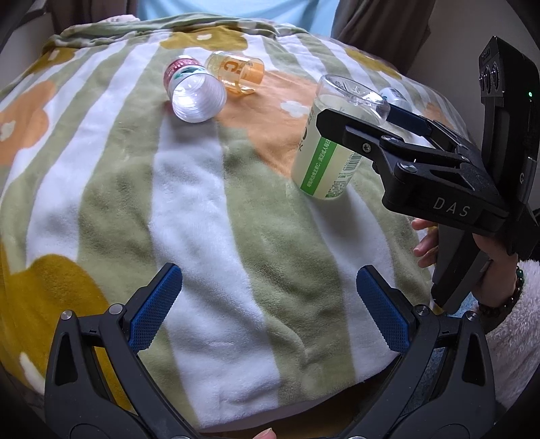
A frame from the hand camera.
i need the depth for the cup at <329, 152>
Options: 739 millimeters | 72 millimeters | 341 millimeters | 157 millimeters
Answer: 157 millimeters
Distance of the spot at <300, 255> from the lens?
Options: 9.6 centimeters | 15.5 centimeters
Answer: 15.5 centimeters
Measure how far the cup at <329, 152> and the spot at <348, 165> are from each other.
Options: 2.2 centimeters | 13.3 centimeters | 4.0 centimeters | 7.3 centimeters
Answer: 2.2 centimeters
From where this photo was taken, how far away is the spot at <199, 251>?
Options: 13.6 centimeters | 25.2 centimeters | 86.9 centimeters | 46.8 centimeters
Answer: 13.6 centimeters
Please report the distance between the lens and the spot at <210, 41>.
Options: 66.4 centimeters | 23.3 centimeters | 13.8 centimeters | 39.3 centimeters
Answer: 39.3 centimeters
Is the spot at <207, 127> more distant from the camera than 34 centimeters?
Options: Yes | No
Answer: No
